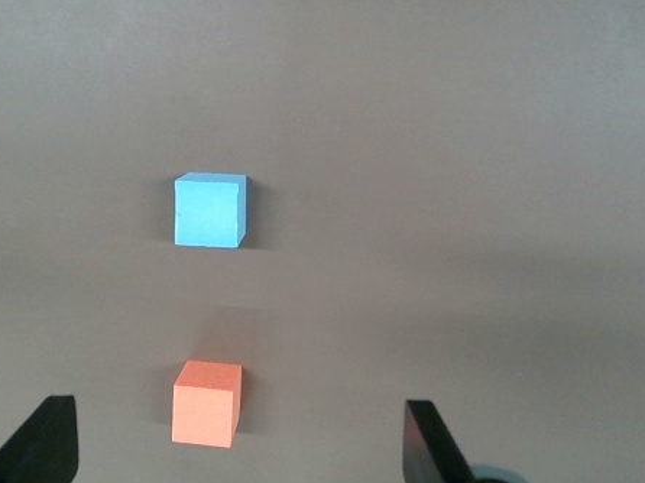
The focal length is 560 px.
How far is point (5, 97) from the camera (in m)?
0.565
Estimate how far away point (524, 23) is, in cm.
52.0
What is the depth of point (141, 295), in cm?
59.7
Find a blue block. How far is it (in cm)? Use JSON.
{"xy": [210, 198], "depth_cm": 51.0}
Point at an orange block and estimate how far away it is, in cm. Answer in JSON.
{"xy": [207, 388], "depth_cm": 55.5}
